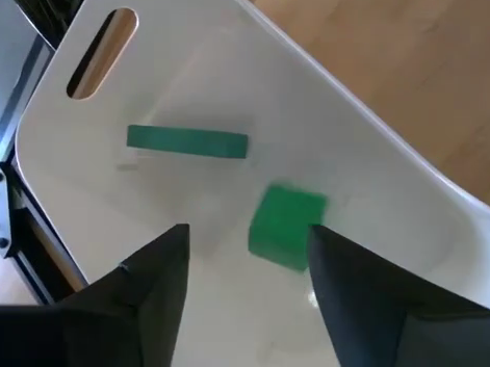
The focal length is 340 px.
Which way would a fan aimed from the small green block at (x=286, y=227) at the long green block at (x=187, y=141) push the air, left or right as seen by the camera?
left

If someone named the wrong side of the long green block at (x=187, y=141) for the small green block at (x=286, y=227) from the camera's view, which side would the error say: right or left?
left

